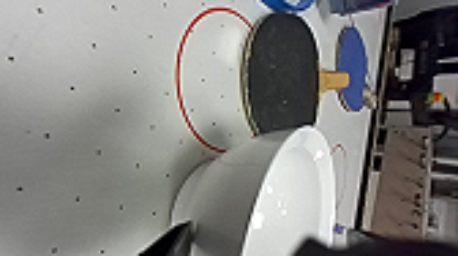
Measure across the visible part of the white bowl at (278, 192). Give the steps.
True size ≈ 12.0 cm
Endpoints: (181, 192), (333, 192)
Size in the image = 333 - 181 = 152 px
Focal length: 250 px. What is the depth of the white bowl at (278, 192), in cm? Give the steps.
Depth = focal length × true size / size in the image = 250 × 12.0 / 152 = 19.7 cm
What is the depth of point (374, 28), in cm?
62.0
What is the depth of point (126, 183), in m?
0.151
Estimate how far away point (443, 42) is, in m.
1.566
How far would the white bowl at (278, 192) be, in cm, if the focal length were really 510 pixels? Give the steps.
Depth = focal length × true size / size in the image = 510 × 12.0 / 152 = 40.3 cm
